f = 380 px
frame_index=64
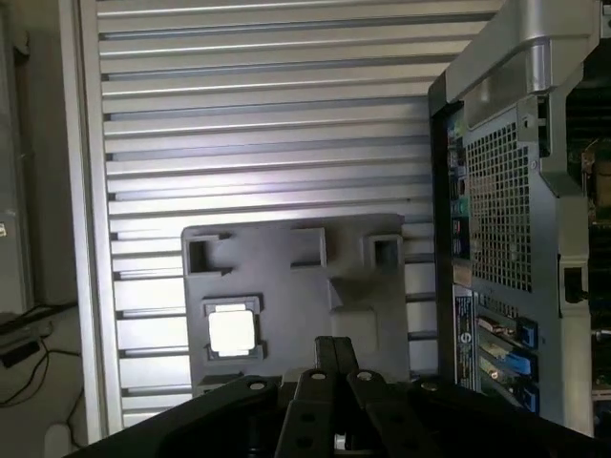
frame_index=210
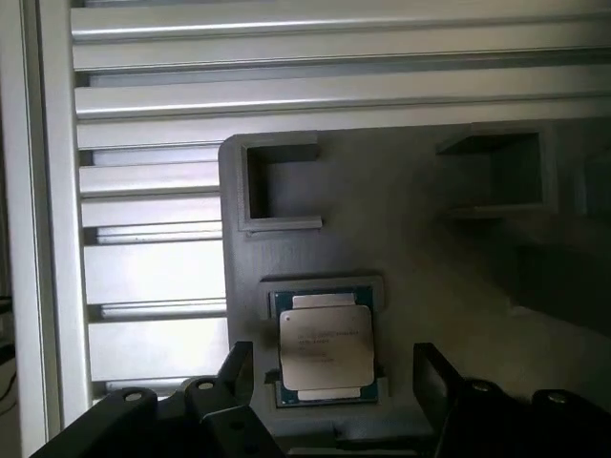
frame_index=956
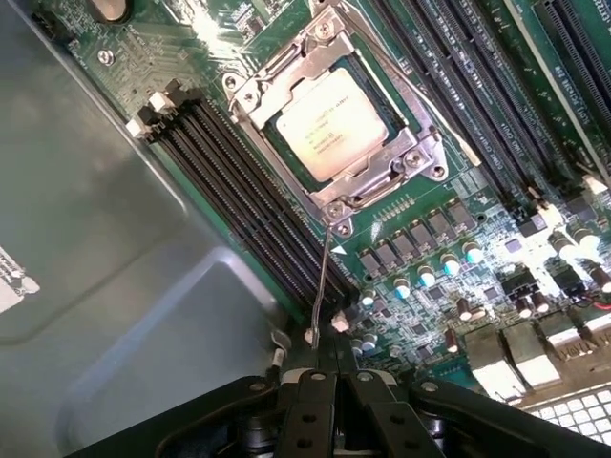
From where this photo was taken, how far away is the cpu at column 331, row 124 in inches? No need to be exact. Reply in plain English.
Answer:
About 7 inches from the camera.
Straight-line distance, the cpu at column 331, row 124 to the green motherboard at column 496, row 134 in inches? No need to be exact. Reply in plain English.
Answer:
They're about 3 inches apart.
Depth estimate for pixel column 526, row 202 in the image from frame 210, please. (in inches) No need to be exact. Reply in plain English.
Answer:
It's about 6 inches away.
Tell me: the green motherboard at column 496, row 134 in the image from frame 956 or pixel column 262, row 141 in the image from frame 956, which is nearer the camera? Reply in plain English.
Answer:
The green motherboard at column 496, row 134 in the image from frame 956.
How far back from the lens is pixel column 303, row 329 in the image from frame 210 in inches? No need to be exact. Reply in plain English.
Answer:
Its depth is about 7 inches.
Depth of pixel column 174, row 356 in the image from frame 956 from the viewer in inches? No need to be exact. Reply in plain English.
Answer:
Maybe 6 inches.
